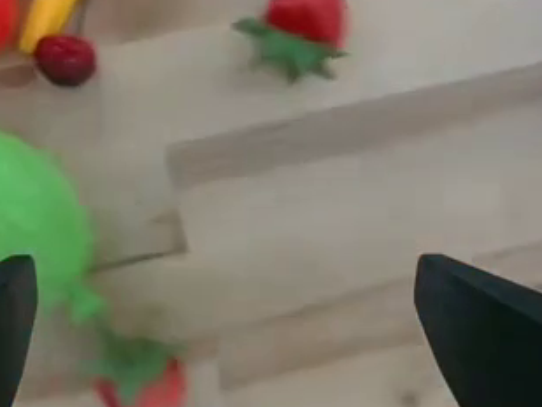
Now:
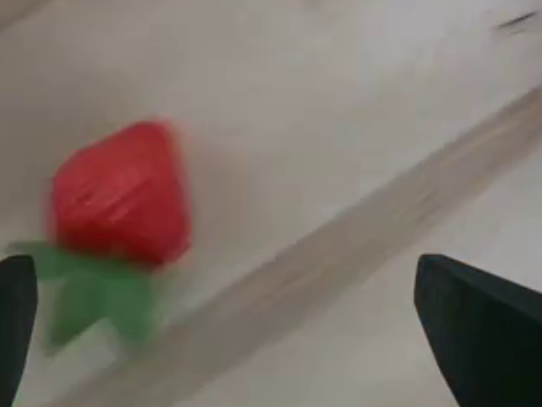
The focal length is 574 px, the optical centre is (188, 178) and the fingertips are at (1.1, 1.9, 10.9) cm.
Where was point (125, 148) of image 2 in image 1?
out of view
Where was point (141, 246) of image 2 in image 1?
[311, 30]
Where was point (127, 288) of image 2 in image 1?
[302, 49]
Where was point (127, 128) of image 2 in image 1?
out of view
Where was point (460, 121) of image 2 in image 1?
[516, 60]
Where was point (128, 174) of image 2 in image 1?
out of view
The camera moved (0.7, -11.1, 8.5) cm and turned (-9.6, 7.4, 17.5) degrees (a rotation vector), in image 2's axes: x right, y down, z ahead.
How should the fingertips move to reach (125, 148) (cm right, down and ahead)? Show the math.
Match in image 1: out of view, so can't triangulate
Depth ≈ 11.9 cm
Right of the camera = (x - centre x) · depth / focal length = (125 - 188) · 11.9 / 574 = -1.3 cm
Down from the camera = (y - centre y) · depth / focal length = (148 - 178) · 11.9 / 574 = -0.6 cm
Offset = (right, down, depth) - fingertips = (-1.3, -0.6, 11.9) - (1.1, 1.9, 10.9) = (-2.4, -2.5, 1.0) cm
Between the fingers? no
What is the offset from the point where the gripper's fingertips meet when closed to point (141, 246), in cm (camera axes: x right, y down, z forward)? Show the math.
Match in image 1: (311, 30)
Lens distortion: small
Corrected for the turn = (311, 30) rotated by (9.6, -7.4, -17.5) degrees = (174, -95)
Parallax in y = -95 - 246 = -341 px
Pixels from centre = -95 - 178 = -273 px
Depth = (focal length · move down - pixels from centre · move ahead) / parallax = (574 · (-11.1) - (-273) · 8.5) / (-341) = (-6371.4 - (-2320.5)) / (-341) = -4050.9 / (-341) = 11.9 cm
Right of the camera = (x - centre x) · depth / focal length = (141 - 188) · 11.9 / 574 = -1.0 cm
Down from the camera = (y - centre y) · depth / focal length = (246 - 178) · 11.9 / 574 = 1.4 cm
Offset = (right, down, depth) - fingertips = (-1.0, 1.4, 11.9) - (1.1, 1.9, 10.9) = (-2.1, -0.5, 1.0) cm
Between the fingers? maybe
